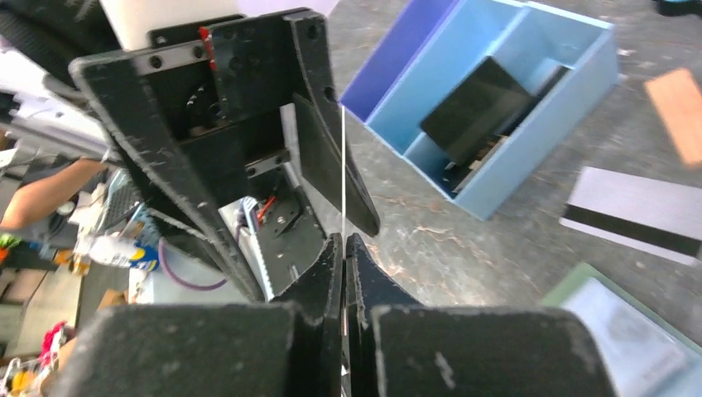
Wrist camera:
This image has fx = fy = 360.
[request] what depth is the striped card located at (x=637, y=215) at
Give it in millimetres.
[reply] 264
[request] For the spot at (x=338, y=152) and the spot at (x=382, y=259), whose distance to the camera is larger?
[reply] spot at (x=382, y=259)
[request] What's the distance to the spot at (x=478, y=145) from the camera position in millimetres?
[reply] 317
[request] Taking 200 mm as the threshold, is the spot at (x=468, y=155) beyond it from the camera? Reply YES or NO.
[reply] YES
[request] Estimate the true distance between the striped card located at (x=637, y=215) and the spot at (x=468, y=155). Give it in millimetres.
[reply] 131
